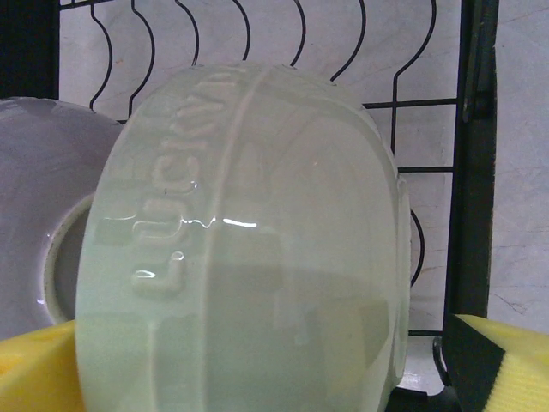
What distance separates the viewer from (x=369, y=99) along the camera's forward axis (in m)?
0.212

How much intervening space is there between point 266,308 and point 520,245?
186mm

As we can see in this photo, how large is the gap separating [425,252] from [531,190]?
66 mm

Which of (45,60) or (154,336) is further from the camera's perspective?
(45,60)

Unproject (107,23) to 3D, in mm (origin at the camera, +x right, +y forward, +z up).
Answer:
(-132, 271, 149)

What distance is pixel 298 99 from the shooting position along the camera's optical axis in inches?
3.33

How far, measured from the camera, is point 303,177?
76mm

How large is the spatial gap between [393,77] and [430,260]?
11.4 cm

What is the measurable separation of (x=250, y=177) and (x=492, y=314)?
19.4 centimetres

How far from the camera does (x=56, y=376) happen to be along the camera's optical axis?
7.2cm

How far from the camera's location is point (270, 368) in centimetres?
7.0

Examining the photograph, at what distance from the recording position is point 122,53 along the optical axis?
0.878ft

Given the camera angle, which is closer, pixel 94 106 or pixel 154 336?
pixel 154 336

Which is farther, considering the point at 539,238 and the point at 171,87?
the point at 539,238

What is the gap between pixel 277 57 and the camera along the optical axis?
9.01 inches

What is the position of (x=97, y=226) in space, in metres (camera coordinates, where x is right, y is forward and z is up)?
(-0.037, 0.071, -0.004)

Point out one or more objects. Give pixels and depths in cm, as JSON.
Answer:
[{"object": "pale green bowl", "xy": [250, 249], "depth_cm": 6.9}]

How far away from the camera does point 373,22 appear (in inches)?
8.24
